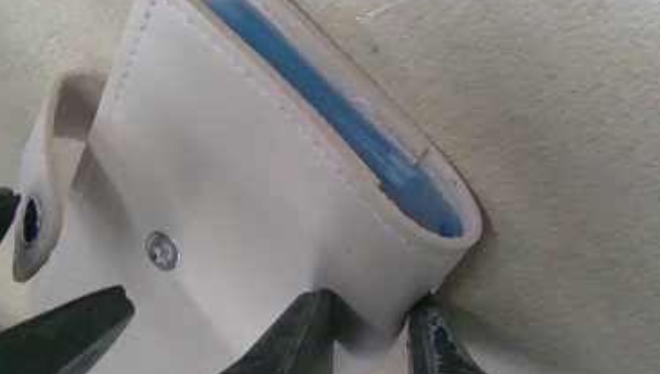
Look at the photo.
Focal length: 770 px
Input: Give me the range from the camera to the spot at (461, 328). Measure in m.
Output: ~0.147 m
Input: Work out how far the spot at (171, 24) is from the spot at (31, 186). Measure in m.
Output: ~0.046 m
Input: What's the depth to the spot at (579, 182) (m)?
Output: ~0.125 m
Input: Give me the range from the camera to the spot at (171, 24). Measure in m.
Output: ~0.145 m
